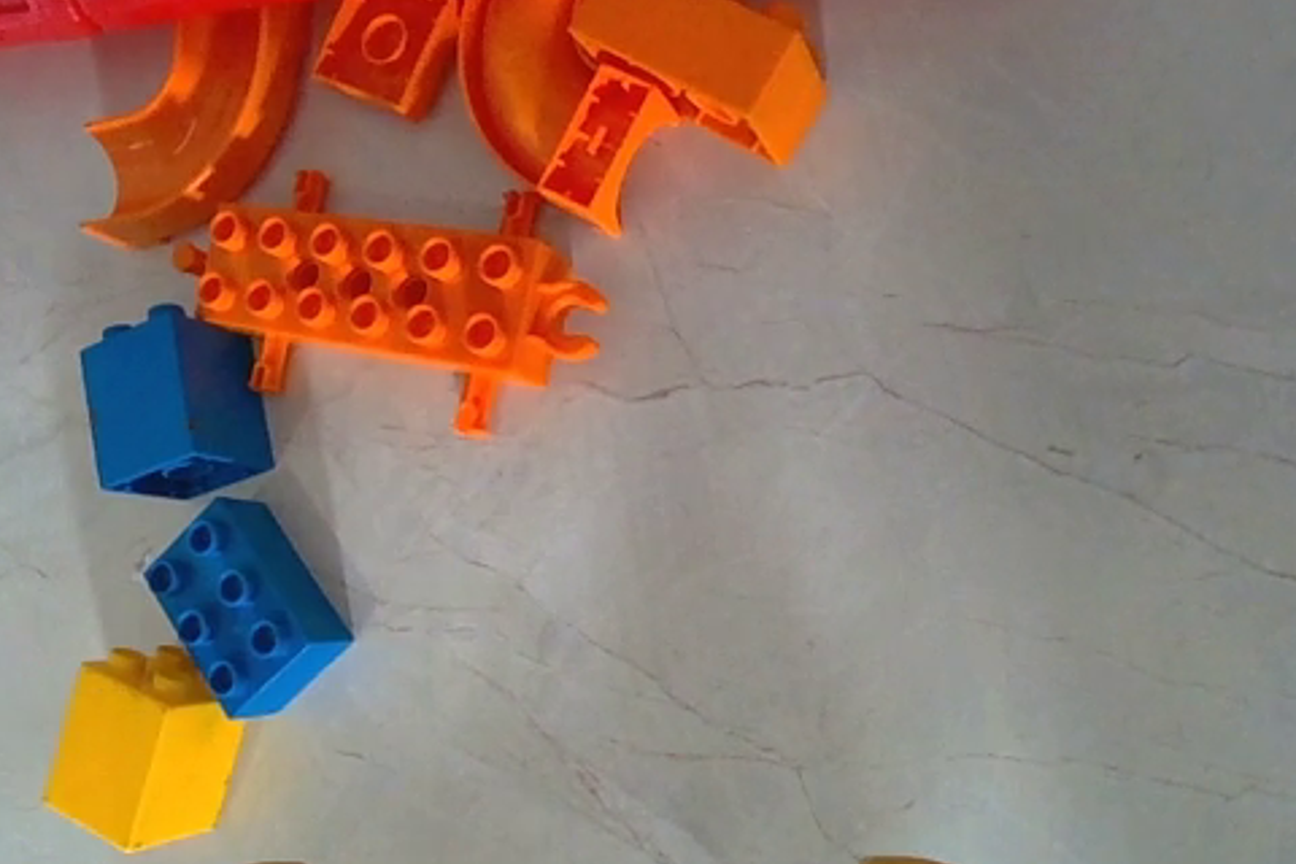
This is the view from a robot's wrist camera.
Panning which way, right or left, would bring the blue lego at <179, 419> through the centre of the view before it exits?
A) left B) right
A) left
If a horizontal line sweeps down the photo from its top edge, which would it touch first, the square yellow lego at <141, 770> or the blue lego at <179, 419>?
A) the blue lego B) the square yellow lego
A) the blue lego
